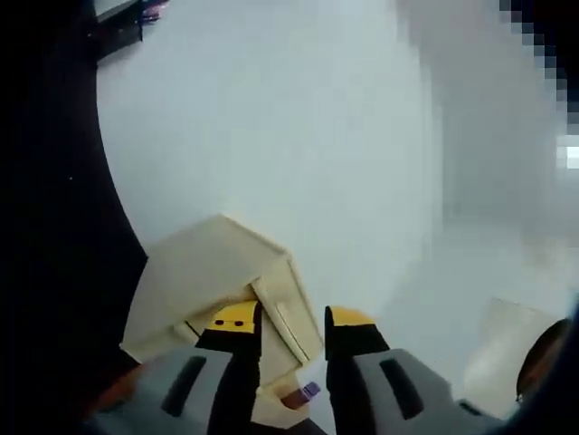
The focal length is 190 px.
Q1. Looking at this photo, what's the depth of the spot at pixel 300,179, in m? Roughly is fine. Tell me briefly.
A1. In camera coordinates, the spot at pixel 300,179 has a depth of 0.38 m.

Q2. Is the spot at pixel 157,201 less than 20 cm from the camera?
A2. No

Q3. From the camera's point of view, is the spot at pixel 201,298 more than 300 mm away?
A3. No

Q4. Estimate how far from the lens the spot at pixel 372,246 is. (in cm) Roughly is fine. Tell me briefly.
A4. The distance between the lens and the spot at pixel 372,246 is 57 cm.

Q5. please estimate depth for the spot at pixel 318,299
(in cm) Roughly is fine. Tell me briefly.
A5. The spot at pixel 318,299 is at a depth of 47 cm.

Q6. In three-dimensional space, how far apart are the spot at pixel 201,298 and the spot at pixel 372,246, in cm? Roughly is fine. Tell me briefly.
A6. Straight-line distance, the spot at pixel 201,298 to the spot at pixel 372,246: 56 cm.

